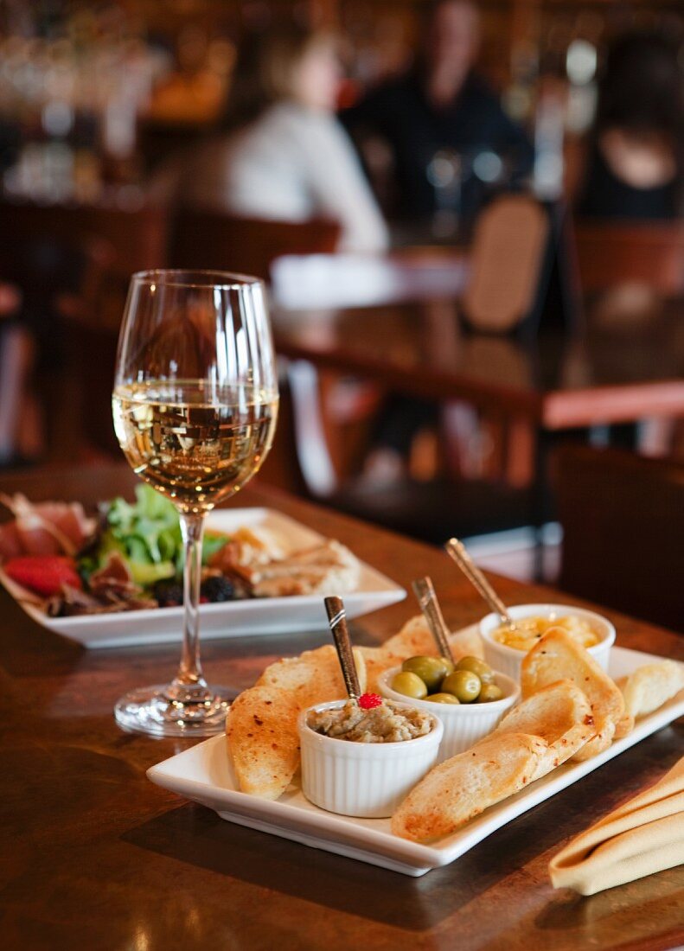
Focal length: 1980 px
The ramekin of green olives at 454,697 is approximately 59 mm in width.
Checking the toasted bread slice at 468,787 against the wine glass, the one with less depth is the toasted bread slice.
The real width of the salad greens is roughly 73 mm.
